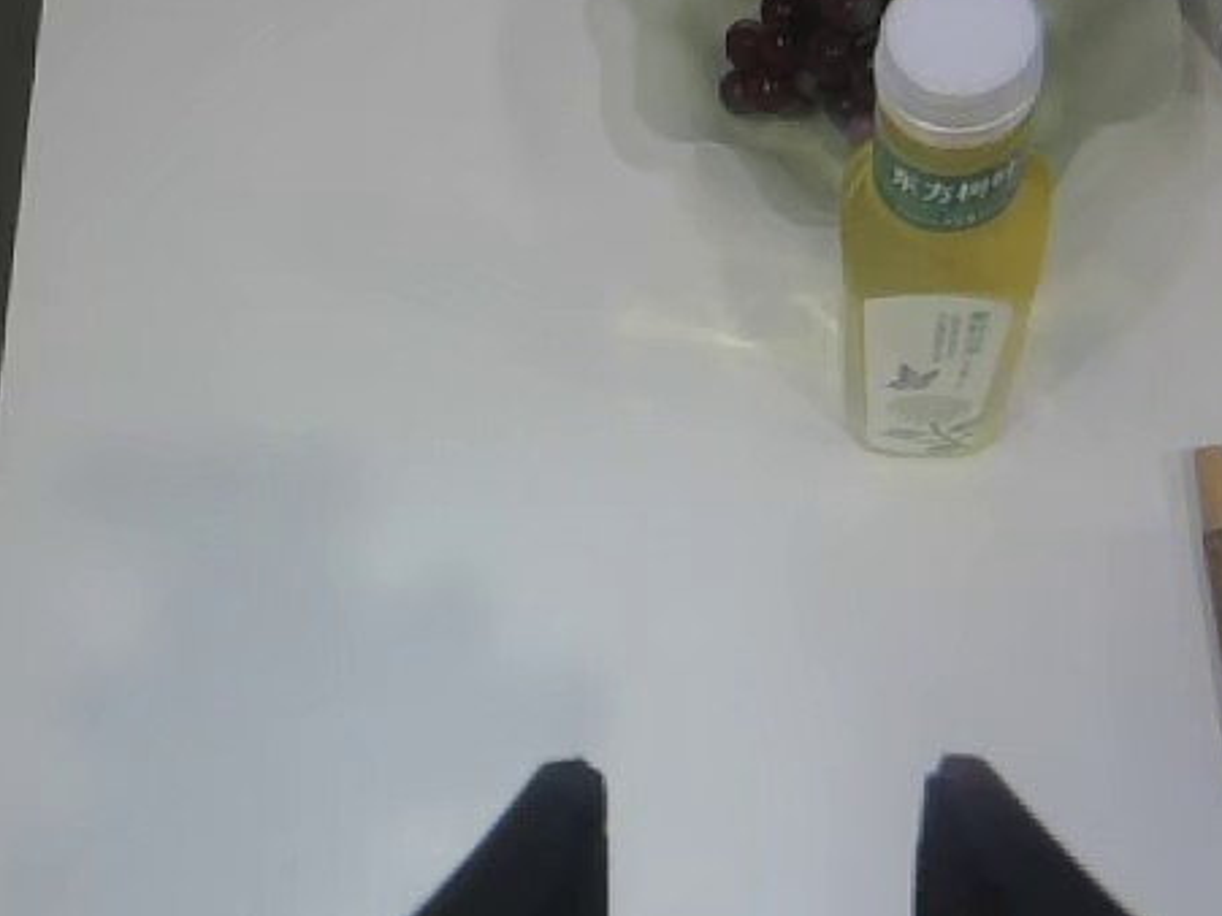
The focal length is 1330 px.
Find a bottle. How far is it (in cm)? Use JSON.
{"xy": [946, 207], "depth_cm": 35.6}
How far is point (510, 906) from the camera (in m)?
0.091
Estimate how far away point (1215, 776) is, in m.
0.448
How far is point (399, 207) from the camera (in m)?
0.557
